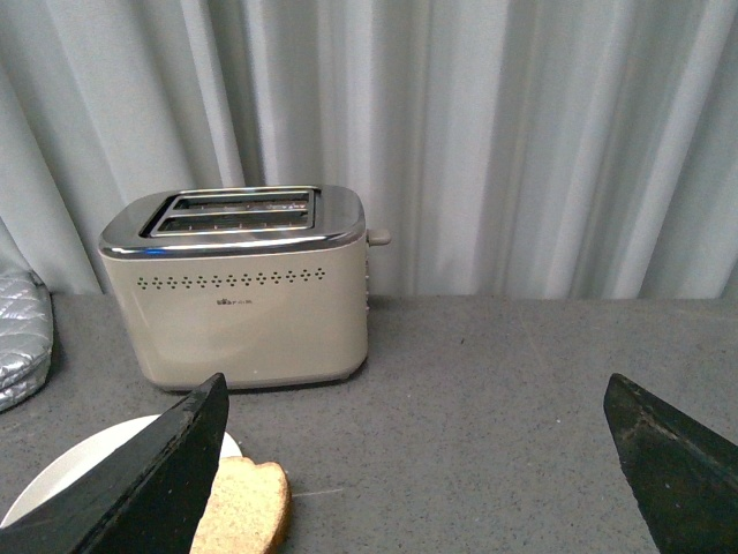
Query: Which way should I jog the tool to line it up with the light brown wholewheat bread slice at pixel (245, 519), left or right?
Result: left
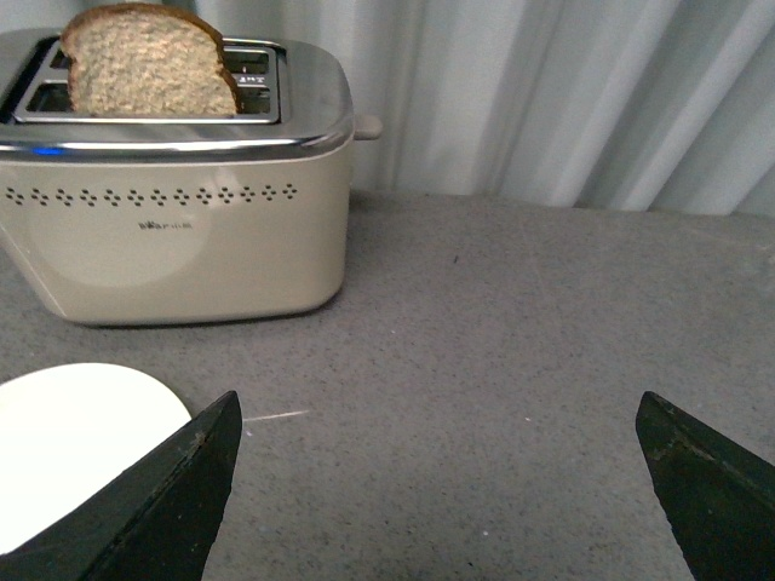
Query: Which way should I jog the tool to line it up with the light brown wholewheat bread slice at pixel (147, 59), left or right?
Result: left
